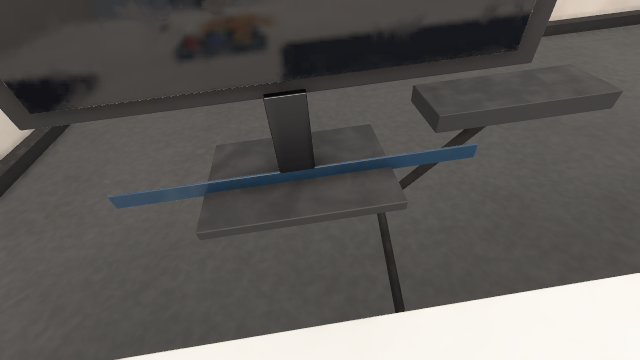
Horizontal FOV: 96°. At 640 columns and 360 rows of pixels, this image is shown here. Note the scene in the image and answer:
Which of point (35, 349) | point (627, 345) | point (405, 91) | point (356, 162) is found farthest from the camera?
point (405, 91)

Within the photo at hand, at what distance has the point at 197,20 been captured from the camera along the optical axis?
26.9cm

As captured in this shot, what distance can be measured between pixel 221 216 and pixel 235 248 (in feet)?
3.20

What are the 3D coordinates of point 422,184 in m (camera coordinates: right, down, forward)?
(0.524, 0.023, 1.479)

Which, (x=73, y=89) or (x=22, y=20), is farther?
(x=73, y=89)

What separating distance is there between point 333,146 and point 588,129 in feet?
6.58

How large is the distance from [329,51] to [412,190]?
1252mm

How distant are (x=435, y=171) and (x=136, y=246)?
1.52m

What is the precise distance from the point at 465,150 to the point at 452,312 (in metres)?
0.23

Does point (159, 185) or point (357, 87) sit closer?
point (159, 185)

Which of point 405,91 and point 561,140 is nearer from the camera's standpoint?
point 561,140

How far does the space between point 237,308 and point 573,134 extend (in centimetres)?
202.0

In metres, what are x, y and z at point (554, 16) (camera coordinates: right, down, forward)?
(2.291, -1.598, 2.827)

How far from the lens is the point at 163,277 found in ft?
3.94

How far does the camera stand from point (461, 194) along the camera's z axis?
1409mm

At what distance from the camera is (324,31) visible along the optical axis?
289 mm

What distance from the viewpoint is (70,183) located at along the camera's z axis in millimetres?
1716

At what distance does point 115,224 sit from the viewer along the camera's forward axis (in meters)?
1.44

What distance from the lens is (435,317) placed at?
10.93 inches

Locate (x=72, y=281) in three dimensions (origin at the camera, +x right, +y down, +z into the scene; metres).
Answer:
(-1.046, 0.429, 1.223)

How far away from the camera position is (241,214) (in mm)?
374

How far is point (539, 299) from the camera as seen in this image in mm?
282

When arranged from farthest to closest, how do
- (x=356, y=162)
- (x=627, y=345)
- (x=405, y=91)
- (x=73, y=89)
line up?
(x=405, y=91)
(x=356, y=162)
(x=73, y=89)
(x=627, y=345)
